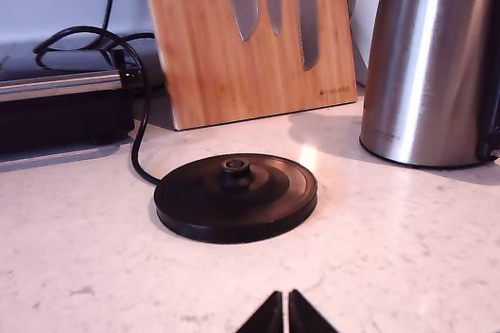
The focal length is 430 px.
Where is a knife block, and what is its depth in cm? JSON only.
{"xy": [223, 78], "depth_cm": 59.5}
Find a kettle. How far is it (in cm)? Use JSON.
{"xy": [452, 39], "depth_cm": 40.2}
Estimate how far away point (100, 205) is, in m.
0.410
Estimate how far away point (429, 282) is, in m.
0.300
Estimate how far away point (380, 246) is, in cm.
33.9
